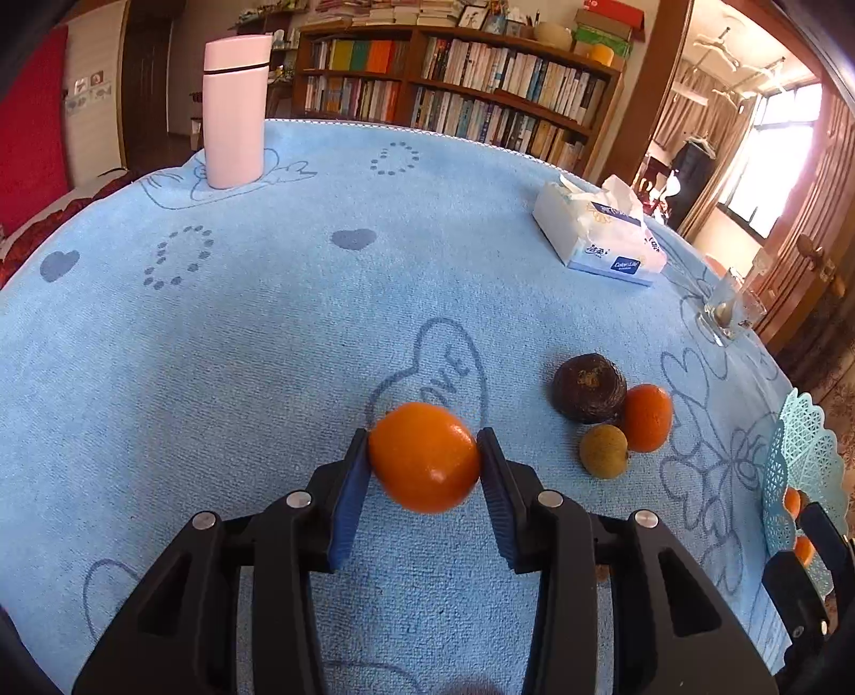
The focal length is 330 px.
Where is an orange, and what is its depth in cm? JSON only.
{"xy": [426, 462], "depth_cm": 10.0}
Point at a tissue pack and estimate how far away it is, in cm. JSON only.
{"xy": [598, 232], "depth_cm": 24.0}
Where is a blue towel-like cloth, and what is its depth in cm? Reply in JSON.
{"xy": [197, 346], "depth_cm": 14.0}
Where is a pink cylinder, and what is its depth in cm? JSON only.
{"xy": [233, 131], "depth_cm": 21.5}
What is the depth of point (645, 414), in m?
0.14
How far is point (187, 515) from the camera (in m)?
0.10
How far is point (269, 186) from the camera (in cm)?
25.9
